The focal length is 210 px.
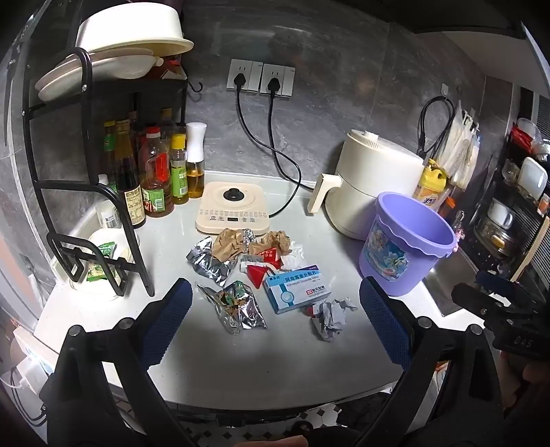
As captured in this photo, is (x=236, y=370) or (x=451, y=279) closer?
(x=236, y=370)

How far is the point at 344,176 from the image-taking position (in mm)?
507

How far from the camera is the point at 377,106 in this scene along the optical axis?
0.537m

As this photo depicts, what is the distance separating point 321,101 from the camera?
52.6 centimetres

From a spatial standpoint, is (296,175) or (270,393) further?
(296,175)

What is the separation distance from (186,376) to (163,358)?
4.4cm

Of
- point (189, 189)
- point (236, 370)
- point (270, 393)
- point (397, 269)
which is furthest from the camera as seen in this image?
point (189, 189)

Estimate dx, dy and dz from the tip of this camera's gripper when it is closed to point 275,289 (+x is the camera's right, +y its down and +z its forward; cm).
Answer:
(0.2, 7.9, 21.2)

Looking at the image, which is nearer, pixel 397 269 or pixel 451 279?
pixel 397 269

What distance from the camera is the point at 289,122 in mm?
560

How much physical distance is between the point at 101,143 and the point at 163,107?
0.672 ft

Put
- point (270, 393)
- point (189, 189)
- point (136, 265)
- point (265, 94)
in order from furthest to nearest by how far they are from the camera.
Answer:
1. point (189, 189)
2. point (265, 94)
3. point (136, 265)
4. point (270, 393)

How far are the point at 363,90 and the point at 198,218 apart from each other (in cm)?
58.7

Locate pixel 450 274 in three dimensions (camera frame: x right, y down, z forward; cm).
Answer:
(69.4, 21.0, 60.1)

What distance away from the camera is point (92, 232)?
1.151 feet

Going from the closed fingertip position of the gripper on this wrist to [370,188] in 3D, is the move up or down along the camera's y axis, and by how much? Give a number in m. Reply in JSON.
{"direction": "up", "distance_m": 0.109}

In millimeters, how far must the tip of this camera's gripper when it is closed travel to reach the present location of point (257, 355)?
209

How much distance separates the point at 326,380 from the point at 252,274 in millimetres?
220

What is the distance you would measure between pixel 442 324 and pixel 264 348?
0.398 meters

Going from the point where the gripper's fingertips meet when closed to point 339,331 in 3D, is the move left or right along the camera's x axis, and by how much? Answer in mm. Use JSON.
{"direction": "right", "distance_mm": 110}

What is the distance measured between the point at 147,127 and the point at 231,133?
0.248 metres

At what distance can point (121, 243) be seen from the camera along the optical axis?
0.360 metres

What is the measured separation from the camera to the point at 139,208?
417mm

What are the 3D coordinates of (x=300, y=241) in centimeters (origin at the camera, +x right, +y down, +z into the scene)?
(6.2, 4.8, 50.1)

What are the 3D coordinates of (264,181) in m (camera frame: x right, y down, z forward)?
(-0.030, -0.122, 0.648)

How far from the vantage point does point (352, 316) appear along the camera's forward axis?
34.2cm

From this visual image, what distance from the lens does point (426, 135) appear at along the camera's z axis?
58.9 cm
